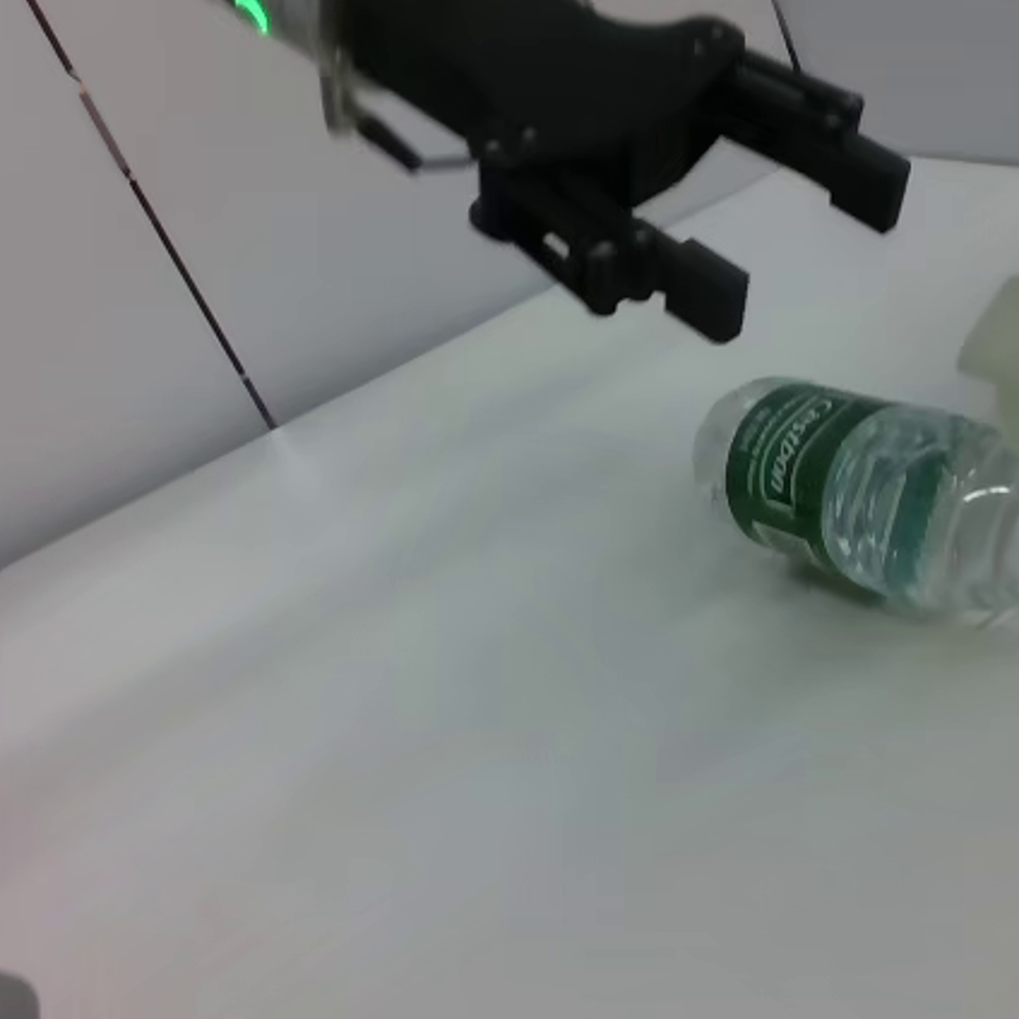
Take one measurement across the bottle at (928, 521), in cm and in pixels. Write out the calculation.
Physical span ≈ 6.0 cm
Endpoints: (892, 601), (974, 421)
Span in the image = sqrt((974 - 892)^2 + (601 - 421)^2) = 198 px
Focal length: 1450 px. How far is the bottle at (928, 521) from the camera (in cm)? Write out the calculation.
Depth = focal length * physical span / span in the image = 1450 * 6.0 / 198 = 43.9 cm
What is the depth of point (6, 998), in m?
0.47
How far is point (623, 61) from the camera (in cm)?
38.6
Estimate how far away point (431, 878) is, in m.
0.44
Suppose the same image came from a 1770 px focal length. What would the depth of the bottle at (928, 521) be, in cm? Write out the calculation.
Depth = focal length * physical span / span in the image = 1770 * 6.0 / 198 = 53.6 cm
